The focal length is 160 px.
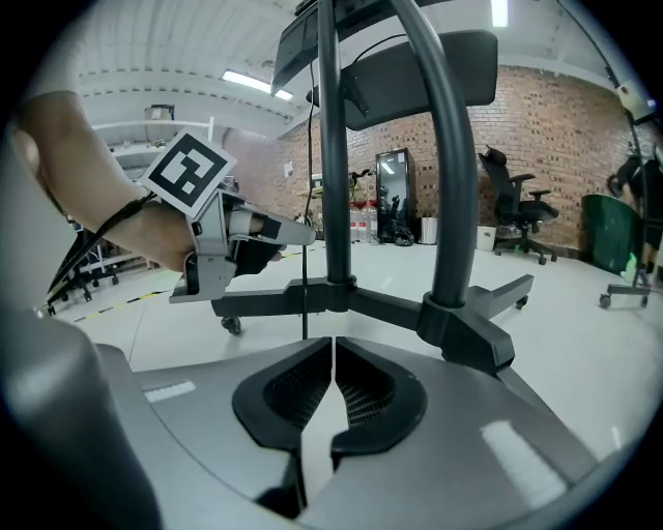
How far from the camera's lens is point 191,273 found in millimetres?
127

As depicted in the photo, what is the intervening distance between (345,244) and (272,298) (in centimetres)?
17.8

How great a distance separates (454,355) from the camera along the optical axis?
5.78 inches

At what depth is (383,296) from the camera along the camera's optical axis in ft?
0.866

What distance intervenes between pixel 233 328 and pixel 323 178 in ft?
1.265

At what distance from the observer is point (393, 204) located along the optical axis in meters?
1.621

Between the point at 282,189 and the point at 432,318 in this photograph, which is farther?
the point at 282,189

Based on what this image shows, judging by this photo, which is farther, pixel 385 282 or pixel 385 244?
pixel 385 244

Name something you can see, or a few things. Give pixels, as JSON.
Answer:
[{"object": "cable", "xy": [305, 302]}]

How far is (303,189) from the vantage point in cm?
302.4

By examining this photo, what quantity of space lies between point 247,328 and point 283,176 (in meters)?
3.763

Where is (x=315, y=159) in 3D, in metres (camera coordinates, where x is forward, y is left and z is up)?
(2.651, 0.323, 1.905)

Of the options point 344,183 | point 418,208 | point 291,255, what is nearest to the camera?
point 344,183

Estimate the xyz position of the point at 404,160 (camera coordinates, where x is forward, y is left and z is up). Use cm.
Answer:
(141.5, -76.5, 106.2)

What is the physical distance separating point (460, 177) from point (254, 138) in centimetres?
571.8

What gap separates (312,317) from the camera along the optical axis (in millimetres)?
411

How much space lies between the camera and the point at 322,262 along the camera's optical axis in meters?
0.998

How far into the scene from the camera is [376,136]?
1.869m
